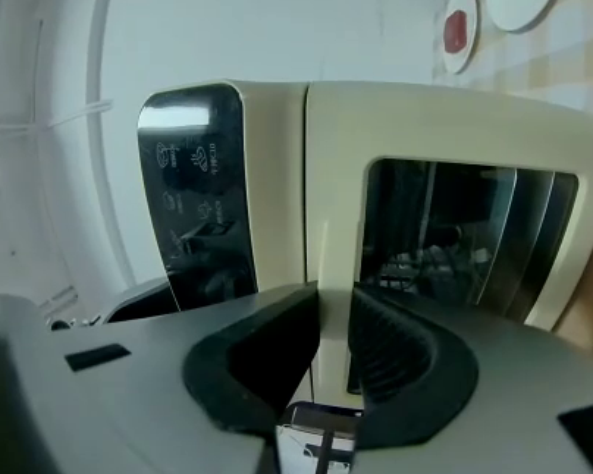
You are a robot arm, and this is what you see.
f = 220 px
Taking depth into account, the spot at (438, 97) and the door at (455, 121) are 0.5 inches apart.
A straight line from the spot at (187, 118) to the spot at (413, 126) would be 4.0 inches long.
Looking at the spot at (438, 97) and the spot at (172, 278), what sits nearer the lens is the spot at (438, 97).
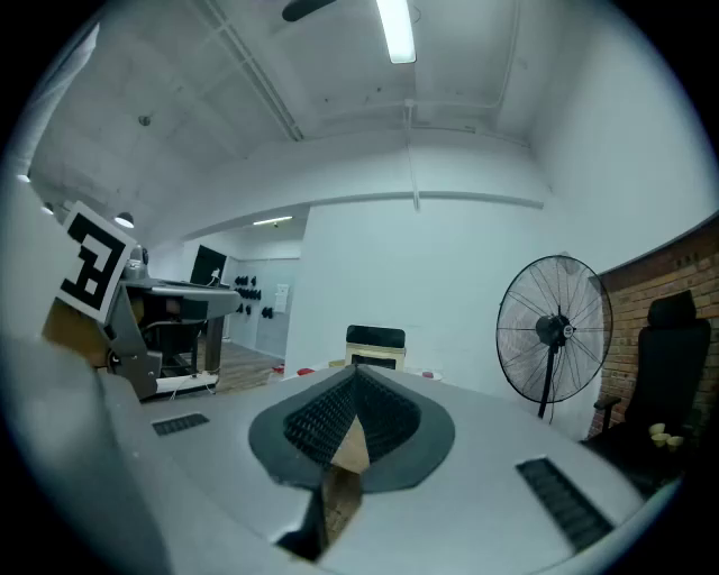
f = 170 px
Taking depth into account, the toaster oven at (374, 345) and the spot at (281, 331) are 139.5 inches apart.
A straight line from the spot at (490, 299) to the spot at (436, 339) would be 18.8 inches long.
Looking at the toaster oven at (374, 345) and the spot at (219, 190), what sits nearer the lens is the toaster oven at (374, 345).
